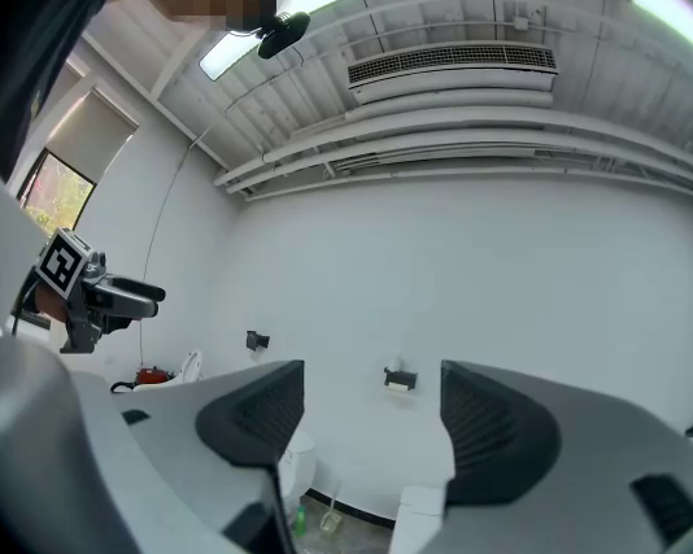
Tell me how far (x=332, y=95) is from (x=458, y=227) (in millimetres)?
1353

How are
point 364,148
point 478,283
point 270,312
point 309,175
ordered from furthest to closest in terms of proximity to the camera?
point 309,175, point 270,312, point 364,148, point 478,283

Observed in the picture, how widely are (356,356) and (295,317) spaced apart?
0.551 meters

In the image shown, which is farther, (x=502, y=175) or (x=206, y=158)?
(x=206, y=158)

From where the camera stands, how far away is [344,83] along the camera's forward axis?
3.471 ft

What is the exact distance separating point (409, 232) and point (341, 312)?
68.7 cm

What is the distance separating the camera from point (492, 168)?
3.234ft

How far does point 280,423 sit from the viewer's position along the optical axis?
76mm

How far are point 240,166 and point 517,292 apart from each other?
2.410 m

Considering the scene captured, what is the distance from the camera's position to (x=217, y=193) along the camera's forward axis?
210.1cm

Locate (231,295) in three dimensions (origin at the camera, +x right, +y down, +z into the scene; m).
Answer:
(-1.165, 0.193, 1.876)

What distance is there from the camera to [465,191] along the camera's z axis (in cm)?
113.0

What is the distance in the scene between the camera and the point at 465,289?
0.972 metres

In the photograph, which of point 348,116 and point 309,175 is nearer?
point 348,116

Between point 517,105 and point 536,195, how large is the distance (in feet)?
1.960

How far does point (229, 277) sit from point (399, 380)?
1.937 metres

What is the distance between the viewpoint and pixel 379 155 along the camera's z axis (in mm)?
1336

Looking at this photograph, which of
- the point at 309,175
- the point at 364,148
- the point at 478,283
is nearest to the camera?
the point at 478,283

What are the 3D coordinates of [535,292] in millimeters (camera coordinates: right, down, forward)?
(1010, 103, 781)

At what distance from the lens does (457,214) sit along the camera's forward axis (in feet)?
3.650

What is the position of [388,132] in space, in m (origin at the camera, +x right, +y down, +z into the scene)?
(0.266, -0.972, 1.105)

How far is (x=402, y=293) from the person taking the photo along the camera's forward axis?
3.707 ft

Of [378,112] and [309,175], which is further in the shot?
[309,175]
